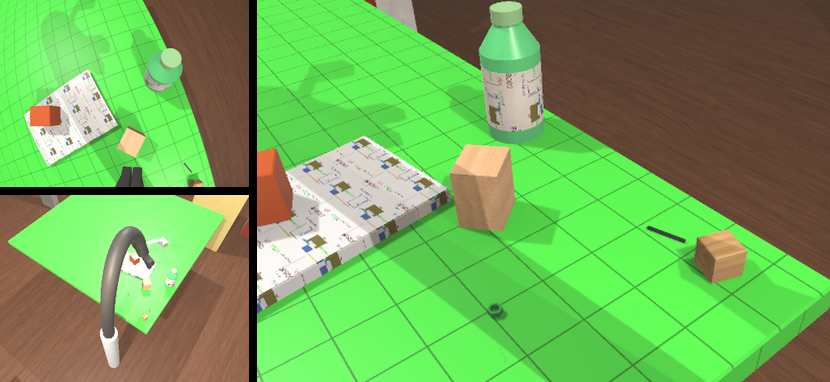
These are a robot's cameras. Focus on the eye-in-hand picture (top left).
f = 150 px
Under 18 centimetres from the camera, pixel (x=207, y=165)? no
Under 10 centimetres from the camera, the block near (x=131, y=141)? no
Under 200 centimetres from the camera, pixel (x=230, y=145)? yes
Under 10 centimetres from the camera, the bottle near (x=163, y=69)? no
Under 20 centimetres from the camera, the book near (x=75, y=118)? no
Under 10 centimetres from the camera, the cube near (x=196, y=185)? no
